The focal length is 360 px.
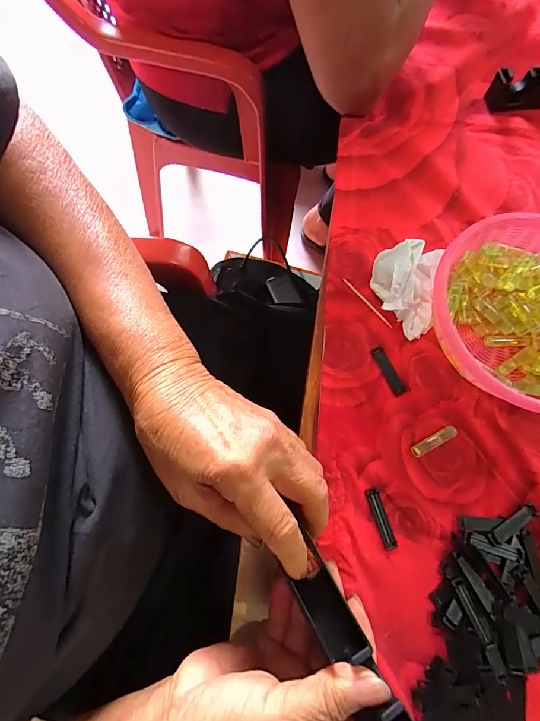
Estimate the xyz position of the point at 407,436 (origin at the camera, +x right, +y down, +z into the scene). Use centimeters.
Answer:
(11.7, 6.4, 30.5)

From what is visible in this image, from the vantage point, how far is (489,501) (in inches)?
11.43

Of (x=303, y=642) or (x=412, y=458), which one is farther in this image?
(x=412, y=458)

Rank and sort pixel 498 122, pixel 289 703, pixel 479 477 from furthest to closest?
pixel 498 122 > pixel 479 477 > pixel 289 703

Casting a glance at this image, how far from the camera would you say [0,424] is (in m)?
0.170

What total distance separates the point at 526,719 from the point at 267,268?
2.264 ft

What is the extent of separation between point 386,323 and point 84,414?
9.89 inches

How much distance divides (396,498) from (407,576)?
0.056m

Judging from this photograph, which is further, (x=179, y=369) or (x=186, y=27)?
(x=186, y=27)

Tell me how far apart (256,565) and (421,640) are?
132mm

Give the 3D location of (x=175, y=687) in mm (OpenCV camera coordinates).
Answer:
(-55, 188, 206)

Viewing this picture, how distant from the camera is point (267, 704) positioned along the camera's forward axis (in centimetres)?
18.1

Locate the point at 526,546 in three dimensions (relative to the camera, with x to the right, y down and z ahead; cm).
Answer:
(20.1, 14.5, 28.0)

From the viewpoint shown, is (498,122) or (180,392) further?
(498,122)

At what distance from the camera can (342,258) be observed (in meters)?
0.344

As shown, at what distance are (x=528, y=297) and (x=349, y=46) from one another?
283 mm

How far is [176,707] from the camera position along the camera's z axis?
7.63 inches

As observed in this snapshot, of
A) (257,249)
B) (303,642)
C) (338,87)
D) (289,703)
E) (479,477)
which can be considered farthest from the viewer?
(257,249)

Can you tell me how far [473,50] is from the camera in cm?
41.8

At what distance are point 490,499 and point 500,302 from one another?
0.171 meters

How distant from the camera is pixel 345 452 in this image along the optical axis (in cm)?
29.8

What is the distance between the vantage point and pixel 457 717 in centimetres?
24.7

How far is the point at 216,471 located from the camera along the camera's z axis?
0.190 metres
